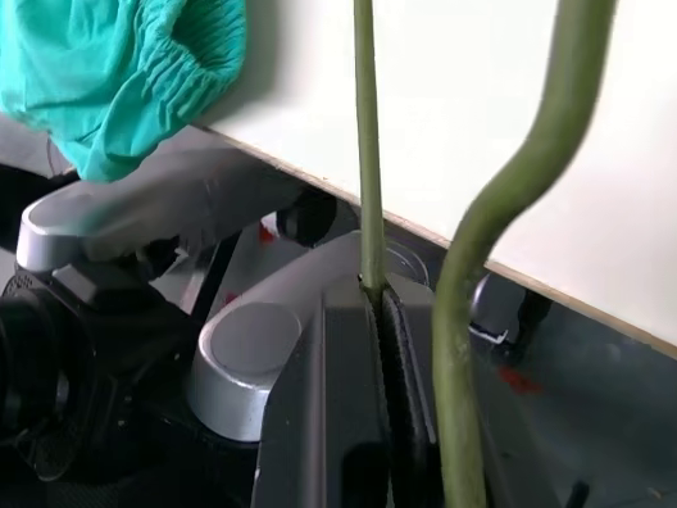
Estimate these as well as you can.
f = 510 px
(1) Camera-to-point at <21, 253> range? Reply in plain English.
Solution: In this image, the depth of the point at <21, 253> is roughly 0.396 m.
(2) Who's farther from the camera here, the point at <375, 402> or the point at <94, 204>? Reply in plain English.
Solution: For the point at <375, 402> versus the point at <94, 204>, the deeper object is the point at <94, 204>.
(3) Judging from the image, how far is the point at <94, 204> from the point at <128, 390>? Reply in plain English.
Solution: The point at <128, 390> lies at a distance from the point at <94, 204> of about 0.192 m.
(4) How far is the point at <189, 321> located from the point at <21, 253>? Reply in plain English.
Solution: From the point at <189, 321> to the point at <21, 253> it is 0.174 m.
